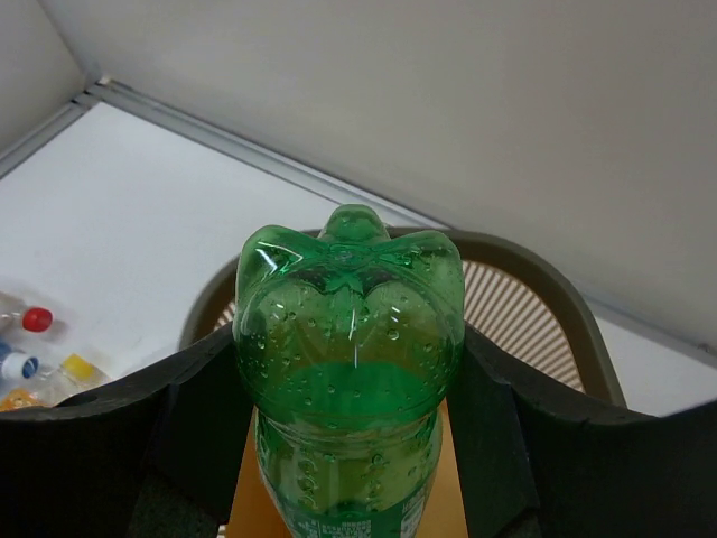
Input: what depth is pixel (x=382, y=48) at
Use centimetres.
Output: About 48.8cm.
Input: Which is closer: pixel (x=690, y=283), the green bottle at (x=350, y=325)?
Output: The green bottle at (x=350, y=325).
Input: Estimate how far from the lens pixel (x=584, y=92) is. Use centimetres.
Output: About 41.6cm.
